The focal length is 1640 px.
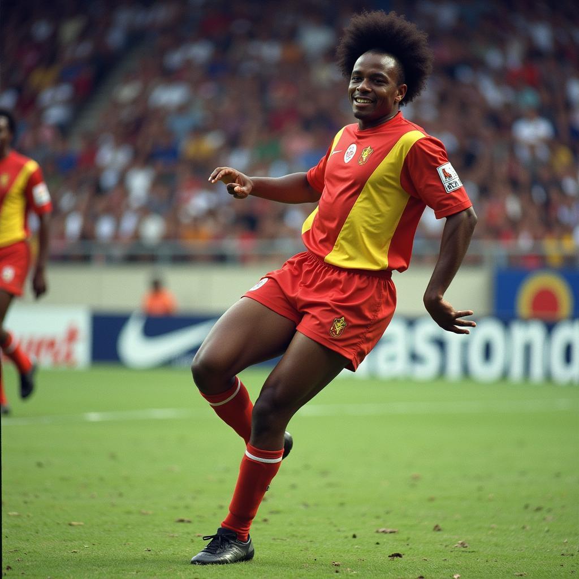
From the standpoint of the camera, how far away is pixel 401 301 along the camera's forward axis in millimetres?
31775

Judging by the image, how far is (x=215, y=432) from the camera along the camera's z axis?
15700 millimetres

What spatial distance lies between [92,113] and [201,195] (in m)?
9.71

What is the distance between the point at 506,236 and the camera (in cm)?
3025

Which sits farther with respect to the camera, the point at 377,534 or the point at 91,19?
the point at 91,19

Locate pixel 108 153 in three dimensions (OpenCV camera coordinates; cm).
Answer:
(-413, -310, 3738)

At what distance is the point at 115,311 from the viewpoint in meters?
29.1

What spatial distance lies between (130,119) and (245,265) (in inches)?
340

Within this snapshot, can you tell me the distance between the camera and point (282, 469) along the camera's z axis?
12.1 metres

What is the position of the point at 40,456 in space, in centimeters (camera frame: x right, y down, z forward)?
(-189, 126, 1245)

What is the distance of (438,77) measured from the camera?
34.9 metres

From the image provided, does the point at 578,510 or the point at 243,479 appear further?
the point at 578,510

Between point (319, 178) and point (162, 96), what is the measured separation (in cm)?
3021

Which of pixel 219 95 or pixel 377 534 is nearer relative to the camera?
pixel 377 534

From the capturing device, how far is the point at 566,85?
114 ft

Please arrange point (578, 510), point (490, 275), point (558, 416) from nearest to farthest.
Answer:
point (578, 510), point (558, 416), point (490, 275)

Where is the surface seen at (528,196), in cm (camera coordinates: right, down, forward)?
(452, -176, 3100)

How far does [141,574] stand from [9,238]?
8685 millimetres

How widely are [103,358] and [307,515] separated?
2023cm

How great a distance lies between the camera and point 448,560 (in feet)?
23.8

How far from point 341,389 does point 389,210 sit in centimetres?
1632

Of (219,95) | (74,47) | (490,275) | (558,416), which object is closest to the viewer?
(558,416)

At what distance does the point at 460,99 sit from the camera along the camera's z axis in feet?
111
